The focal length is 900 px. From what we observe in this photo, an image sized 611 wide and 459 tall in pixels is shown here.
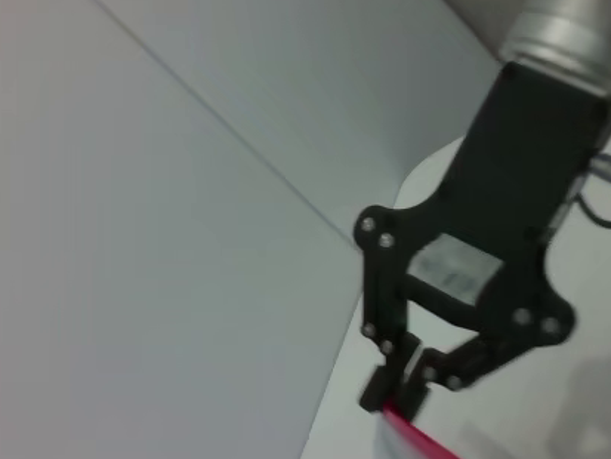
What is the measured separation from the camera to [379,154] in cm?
83.4

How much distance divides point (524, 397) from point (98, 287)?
10.58 inches

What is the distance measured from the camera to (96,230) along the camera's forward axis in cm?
58.7

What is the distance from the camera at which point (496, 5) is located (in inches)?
39.88

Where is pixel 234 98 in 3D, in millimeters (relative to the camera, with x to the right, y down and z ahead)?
(-57, -105, 719)

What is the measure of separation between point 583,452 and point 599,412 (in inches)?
0.96

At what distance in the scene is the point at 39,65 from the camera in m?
0.594

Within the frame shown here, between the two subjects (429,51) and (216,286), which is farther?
(429,51)

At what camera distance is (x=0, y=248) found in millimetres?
533

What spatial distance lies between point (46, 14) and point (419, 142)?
0.403 meters

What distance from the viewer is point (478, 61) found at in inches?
40.15

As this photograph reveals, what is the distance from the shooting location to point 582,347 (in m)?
0.498

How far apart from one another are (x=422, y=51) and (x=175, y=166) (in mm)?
385

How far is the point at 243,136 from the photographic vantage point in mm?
716

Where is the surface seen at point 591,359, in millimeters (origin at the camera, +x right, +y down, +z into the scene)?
(151, 69, 487)

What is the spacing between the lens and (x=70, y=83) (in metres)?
0.608

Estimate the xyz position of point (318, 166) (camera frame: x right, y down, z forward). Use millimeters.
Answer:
(11, -54, 769)

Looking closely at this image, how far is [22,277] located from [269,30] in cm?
34.1

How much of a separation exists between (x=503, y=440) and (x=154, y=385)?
0.224 metres
